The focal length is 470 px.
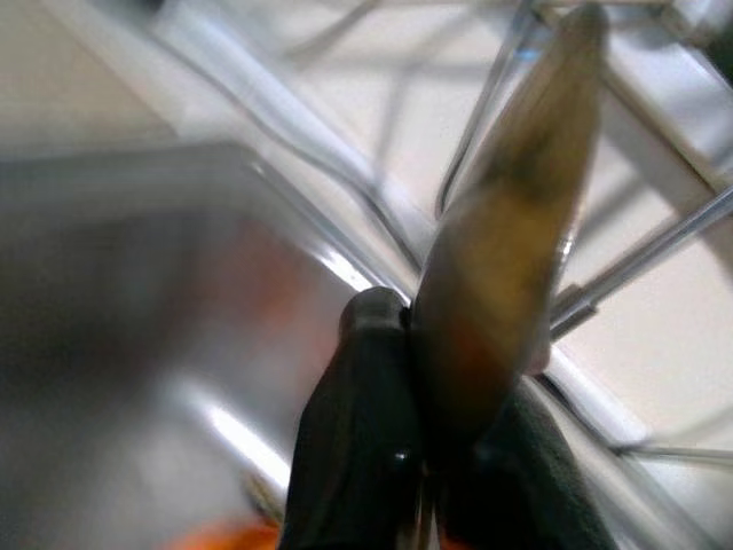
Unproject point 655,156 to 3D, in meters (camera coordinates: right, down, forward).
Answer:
(0.215, -0.083, 0.340)

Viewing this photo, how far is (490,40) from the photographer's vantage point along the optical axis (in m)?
0.345

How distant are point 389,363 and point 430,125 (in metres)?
0.344

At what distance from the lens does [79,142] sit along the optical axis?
0.209 meters

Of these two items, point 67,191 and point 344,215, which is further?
point 344,215

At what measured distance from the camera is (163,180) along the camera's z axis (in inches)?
9.39

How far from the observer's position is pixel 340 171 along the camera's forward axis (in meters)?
0.396

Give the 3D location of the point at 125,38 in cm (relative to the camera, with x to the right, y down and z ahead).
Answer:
(-16.9, -16.0, 31.8)

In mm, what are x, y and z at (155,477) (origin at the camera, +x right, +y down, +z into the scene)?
(-148, 146, 315)

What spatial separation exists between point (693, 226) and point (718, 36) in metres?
0.114

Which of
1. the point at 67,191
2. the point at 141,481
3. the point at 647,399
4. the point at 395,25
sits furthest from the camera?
the point at 647,399

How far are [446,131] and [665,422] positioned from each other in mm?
321

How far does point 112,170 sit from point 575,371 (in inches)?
15.26

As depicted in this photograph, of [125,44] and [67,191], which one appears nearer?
[67,191]

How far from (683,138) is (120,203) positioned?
349mm

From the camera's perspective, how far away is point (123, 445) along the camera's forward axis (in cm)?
31.1

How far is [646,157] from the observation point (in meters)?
0.342

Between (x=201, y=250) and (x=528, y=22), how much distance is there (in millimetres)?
279

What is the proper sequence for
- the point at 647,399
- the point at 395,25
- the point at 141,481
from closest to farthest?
1. the point at 141,481
2. the point at 395,25
3. the point at 647,399

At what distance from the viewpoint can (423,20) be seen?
0.351 meters

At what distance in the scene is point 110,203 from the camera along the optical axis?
0.202 m

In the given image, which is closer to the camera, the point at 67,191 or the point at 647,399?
the point at 67,191

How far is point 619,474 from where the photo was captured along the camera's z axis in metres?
0.399
